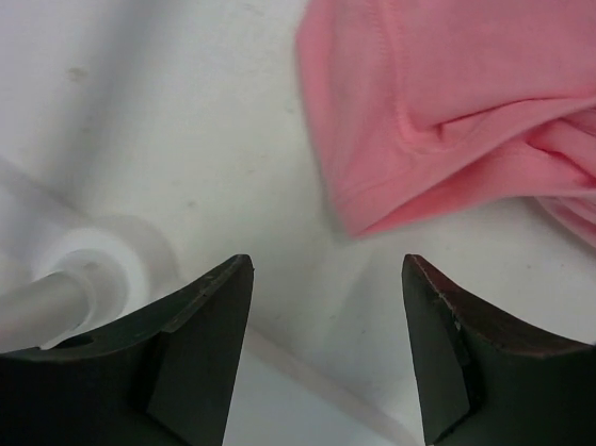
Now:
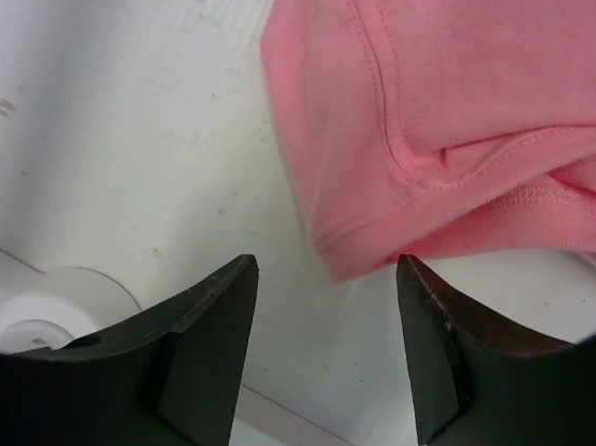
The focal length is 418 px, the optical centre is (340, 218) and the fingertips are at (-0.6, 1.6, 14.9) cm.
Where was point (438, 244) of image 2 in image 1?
[438, 201]
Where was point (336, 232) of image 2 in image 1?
[350, 192]
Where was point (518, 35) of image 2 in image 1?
[501, 28]
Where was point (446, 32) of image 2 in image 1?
[445, 26]
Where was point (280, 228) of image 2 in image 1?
[301, 187]
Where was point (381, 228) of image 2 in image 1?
[388, 188]
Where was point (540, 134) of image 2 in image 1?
[516, 107]
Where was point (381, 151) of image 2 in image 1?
[389, 125]
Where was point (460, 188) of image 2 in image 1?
[452, 153]
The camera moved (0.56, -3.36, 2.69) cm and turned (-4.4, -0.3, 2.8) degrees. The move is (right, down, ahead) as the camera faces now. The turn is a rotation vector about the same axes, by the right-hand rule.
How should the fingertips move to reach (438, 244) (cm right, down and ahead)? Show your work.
Match in image 1: (438, 201)
Lens distortion: small
With the camera's turn undone = (438, 201) rotated by (4.4, 0.3, -2.8) degrees = (439, 164)
Parallax in y = 164 - 244 = -80 px
Pixels from centre = 164 - 218 = -54 px
Depth = (focal length * move down - pixels from centre * move ahead) / parallax = (418 * (-3.36) - (-54) * 2.69) / (-80) = (-1404.48 - (-145.26)) / (-80) = -1259.22 / (-80) = 15.7 cm
Right of the camera = (x - centre x) * depth / focal length = (438 - 340) * 15.7 / 418 = 3.7 cm
Down from the camera = (y - centre y) * depth / focal length = (244 - 218) * 15.7 / 418 = 1.0 cm
Offset = (right, down, depth) - fingertips = (3.7, 1.0, 15.7) - (-0.6, 1.6, 14.9) = (4.3, -0.6, 0.8) cm
If I closed now, would that point be between the fingertips? maybe
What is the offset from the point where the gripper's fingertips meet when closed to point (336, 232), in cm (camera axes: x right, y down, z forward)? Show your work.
Match in image 1: (350, 192)
Lens distortion: small
With the camera's turn undone = (350, 192) rotated by (4.4, 0.3, -2.8) degrees = (350, 159)
Parallax in y = 159 - 232 = -73 px
Pixels from centre = 159 - 218 = -59 px
Depth = (focal length * move down - pixels from centre * move ahead) / parallax = (418 * (-3.36) - (-59) * 2.69) / (-73) = (-1404.48 - (-158.71)) / (-73) = -1245.77 / (-73) = 17.1 cm
Right of the camera = (x - centre x) * depth / focal length = (336 - 340) * 17.1 / 418 = -0.2 cm
Down from the camera = (y - centre y) * depth / focal length = (232 - 218) * 17.1 / 418 = 0.6 cm
Offset = (right, down, depth) - fingertips = (-0.2, 0.6, 17.1) - (-0.6, 1.6, 14.9) = (0.4, -1.0, 2.2) cm
If I closed now, would that point be between the fingertips? no
